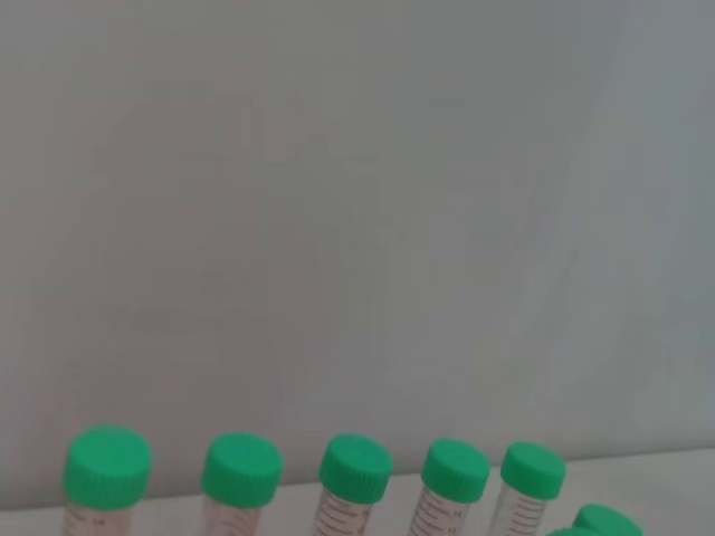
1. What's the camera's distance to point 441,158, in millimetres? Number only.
379
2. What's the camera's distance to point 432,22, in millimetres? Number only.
349
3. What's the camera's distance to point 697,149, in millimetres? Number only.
461
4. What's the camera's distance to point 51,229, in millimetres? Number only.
299
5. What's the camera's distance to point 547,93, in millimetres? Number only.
396
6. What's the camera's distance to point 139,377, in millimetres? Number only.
340
